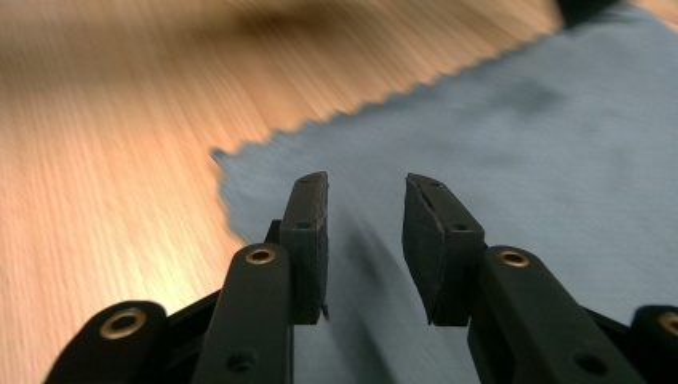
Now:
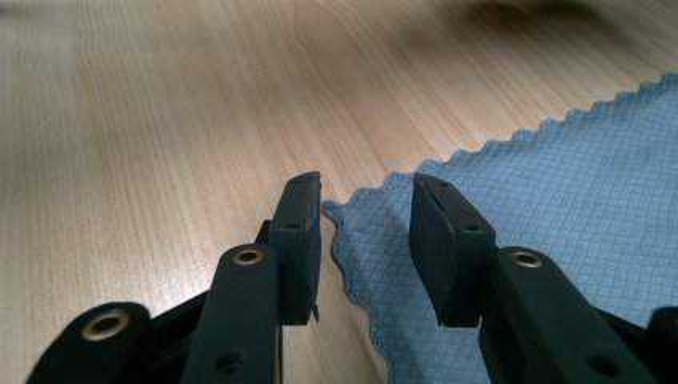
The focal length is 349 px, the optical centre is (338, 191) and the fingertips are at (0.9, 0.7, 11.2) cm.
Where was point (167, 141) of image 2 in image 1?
[80, 121]
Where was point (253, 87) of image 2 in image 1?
[160, 72]
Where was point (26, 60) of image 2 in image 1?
out of view
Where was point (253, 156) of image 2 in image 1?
[157, 127]
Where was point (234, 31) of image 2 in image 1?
[146, 27]
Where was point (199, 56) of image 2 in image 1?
[112, 49]
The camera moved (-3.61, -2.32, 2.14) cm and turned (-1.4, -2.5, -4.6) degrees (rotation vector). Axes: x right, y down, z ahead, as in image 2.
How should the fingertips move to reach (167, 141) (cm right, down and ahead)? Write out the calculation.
In image 1: (80, 121)
Lens distortion: small
Without the rotation = (80, 121) rotated by (1.4, 2.5, 4.6) degrees = (108, 95)
Shift in x = 108 − 167 = -59 px
Pixels from centre = 108 − 338 = -230 px
Depth = (focal length × move right − pixels from centre × move ahead) / shift = (349 × (-3.61) − (-230) × 2.14) / (-59) = (-1259.89 − (-492.2)) / (-59) = -767.69 / (-59) = 13.0 cm
Right of the camera = (x − centre x) × depth / focal length = (167 − 338) × 13.0 / 349 = -6.4 cm
Down from the camera = (y − centre y) × depth / focal length = (141 − 191) × 13.0 / 349 = -1.9 cm
Offset = (right, down, depth) − fingertips = (-6.4, -1.9, 13.0) − (0.9, 0.7, 11.2) = (-7.3, -2.6, 1.8) cm
Between the fingers? no
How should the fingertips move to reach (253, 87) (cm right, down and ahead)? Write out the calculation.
In image 1: (160, 72)
Lens distortion: small
Without the rotation = (160, 72) rotated by (1.4, 2.5, 4.6) degrees = (188, 52)
Shift in x = 188 − 253 = -65 px
Pixels from centre = 188 − 338 = -150 px
Depth = (focal length × move right − pixels from centre × move ahead) / shift = (349 × (-3.61) − (-150) × 2.14) / (-65) = (-1259.89 − (-321)) / (-65) = -938.89 / (-65) = 14.4 cm
Right of the camera = (x − centre x) × depth / focal length = (253 − 338) × 14.4 / 349 = -3.5 cm
Down from the camera = (y − centre y) × depth / focal length = (87 − 191) × 14.4 / 349 = -4.3 cm
Offset = (right, down, depth) − fingertips = (-3.5, -4.3, 14.4) − (0.9, 0.7, 11.2) = (-4.4, -5.0, 3.2) cm
Between the fingers? no
